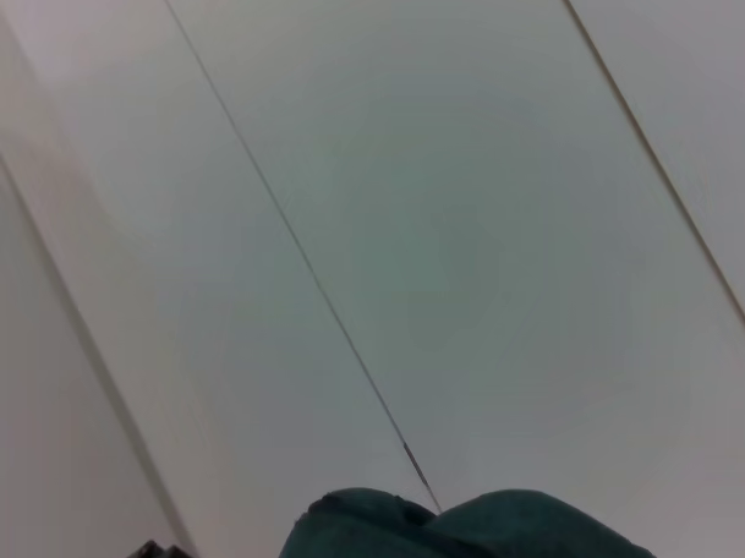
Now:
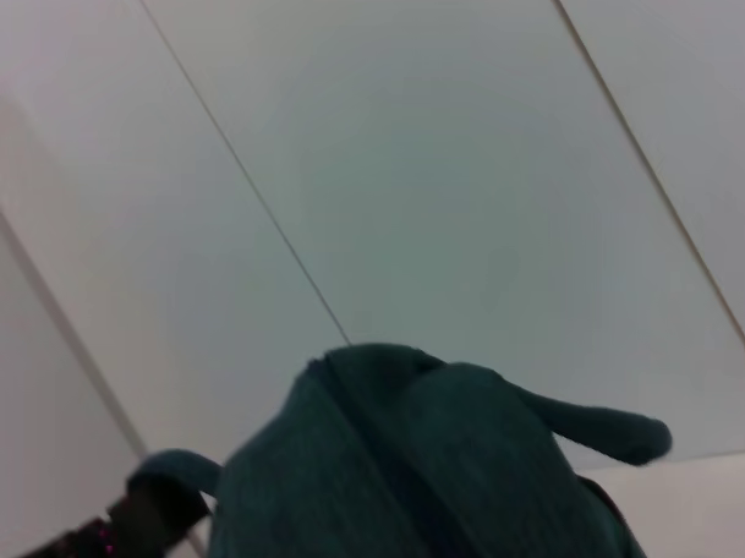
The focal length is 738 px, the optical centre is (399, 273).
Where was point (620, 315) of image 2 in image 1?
[687, 423]
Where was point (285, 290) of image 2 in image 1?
[336, 373]
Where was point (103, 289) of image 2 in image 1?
[155, 360]
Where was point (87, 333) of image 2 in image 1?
[136, 403]
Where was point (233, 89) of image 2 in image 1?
[297, 177]
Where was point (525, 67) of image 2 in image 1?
[591, 170]
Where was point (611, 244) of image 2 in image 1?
[678, 349]
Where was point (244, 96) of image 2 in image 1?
[307, 183]
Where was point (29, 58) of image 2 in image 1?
[104, 137]
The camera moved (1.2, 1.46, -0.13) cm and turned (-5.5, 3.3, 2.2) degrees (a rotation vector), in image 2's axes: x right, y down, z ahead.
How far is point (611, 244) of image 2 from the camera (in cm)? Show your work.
Same point in image 1: (678, 349)
Lens distortion: small
Corrected for the turn = (678, 349) rotated by (5.5, -3.3, -2.2) degrees = (631, 267)
Parallax in y = 267 - 244 = 23 px
Pixels from centre = 267 - 273 = -6 px
Depth = (focal length · move down - pixels from centre · move ahead) / parallax = (738 · 1.46 - (-6) · (-0.13)) / 23 = (1077.48 - 0.78) / 23 = 1076.7 / 23 = 46.8 cm
